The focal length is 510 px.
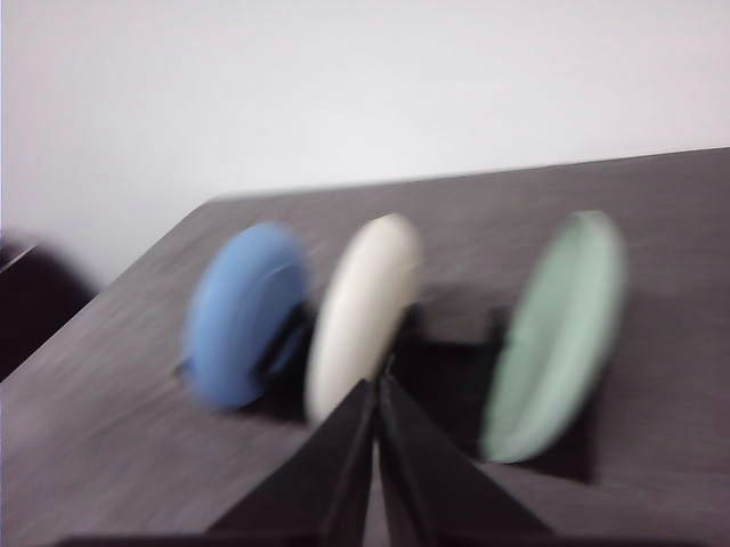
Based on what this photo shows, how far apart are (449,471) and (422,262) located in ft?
1.97

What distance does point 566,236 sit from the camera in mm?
439

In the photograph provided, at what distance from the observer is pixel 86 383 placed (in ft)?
2.42

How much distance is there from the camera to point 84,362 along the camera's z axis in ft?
2.57

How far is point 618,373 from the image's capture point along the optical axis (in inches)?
17.62

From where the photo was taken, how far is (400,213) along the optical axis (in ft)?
2.62

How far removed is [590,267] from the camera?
31.5 centimetres

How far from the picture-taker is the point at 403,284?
0.46 m

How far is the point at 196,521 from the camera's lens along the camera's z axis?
0.48 metres

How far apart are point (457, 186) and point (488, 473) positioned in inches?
19.09

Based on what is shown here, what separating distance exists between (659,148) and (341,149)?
488 mm

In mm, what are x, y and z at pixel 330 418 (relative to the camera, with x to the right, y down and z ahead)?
(-9, 29, 102)

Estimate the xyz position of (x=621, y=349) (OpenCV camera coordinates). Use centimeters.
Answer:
(22.1, 6.9, 46.6)

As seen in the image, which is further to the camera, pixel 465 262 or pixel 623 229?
pixel 465 262

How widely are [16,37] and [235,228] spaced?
603mm

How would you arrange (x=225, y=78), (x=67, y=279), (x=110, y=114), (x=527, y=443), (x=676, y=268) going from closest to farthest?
(x=527, y=443) < (x=676, y=268) < (x=225, y=78) < (x=110, y=114) < (x=67, y=279)

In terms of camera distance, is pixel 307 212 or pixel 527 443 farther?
pixel 307 212

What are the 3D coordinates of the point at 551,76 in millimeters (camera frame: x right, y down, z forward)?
(230, -255, 676)

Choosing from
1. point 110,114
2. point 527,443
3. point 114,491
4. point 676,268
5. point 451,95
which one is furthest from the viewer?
point 110,114

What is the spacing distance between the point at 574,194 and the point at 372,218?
0.30 metres

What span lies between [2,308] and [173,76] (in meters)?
1.07

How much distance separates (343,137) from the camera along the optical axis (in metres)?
0.88

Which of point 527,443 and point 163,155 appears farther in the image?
point 163,155
